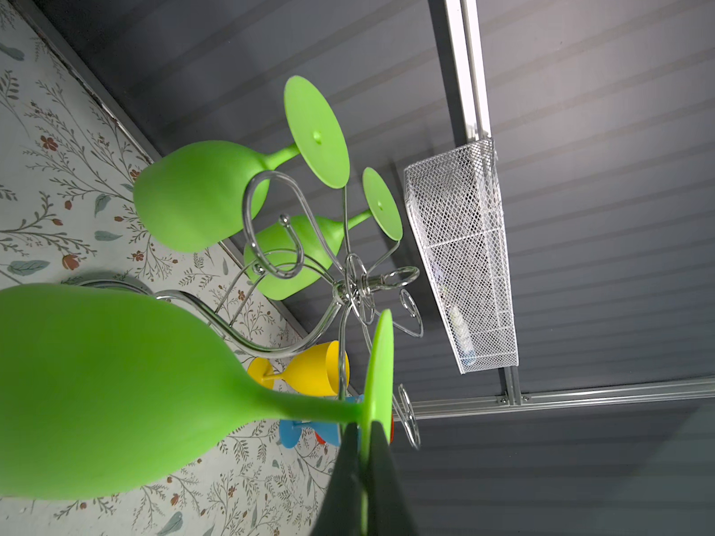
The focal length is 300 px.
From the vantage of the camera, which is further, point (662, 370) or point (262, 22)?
point (662, 370)

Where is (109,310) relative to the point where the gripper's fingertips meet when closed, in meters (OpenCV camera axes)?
(-0.103, -0.035, 0.032)

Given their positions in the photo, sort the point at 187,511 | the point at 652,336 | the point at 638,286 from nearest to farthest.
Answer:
the point at 187,511
the point at 638,286
the point at 652,336

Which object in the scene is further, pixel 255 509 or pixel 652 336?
pixel 652 336

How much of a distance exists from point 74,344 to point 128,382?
0.088 ft

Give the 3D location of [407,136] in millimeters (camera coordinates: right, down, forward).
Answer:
(73, -177, 435)

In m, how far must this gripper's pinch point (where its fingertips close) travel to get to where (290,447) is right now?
0.60

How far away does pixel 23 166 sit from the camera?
0.32 meters

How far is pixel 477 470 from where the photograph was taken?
2.676 feet

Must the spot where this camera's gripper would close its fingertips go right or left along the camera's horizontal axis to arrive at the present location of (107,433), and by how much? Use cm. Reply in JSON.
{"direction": "left", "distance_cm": 8.6}

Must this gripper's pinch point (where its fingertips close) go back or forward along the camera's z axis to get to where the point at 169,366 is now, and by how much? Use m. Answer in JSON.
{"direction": "forward", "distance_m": 0.021}

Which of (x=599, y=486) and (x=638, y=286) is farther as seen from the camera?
(x=599, y=486)

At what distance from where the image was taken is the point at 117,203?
15.72 inches

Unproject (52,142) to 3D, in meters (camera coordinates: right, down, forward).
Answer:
(-0.346, -0.134, 0.348)

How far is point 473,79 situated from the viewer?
1.162 feet

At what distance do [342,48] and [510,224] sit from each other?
362mm

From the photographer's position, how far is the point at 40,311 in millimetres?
122

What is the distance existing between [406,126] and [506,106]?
0.13m

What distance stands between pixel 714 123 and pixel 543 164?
0.637ft

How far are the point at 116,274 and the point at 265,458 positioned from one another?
37.2cm

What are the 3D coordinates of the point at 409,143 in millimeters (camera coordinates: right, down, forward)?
(77, -171, 441)

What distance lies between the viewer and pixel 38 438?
10.2 centimetres

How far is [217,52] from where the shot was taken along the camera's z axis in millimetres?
393

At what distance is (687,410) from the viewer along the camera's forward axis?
715mm

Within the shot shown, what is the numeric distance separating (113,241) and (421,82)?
1.431 ft

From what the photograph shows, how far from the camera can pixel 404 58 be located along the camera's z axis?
37.4 centimetres

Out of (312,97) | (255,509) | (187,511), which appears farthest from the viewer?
(255,509)
